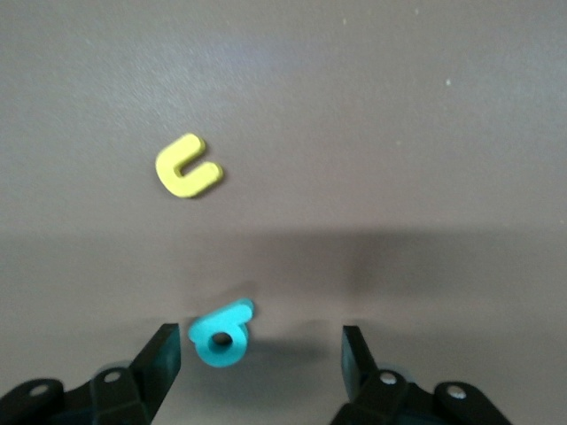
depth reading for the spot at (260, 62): 151 millimetres
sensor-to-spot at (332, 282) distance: 162 millimetres
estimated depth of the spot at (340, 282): 162 millimetres
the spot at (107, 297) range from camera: 164 millimetres
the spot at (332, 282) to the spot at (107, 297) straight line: 108 millimetres
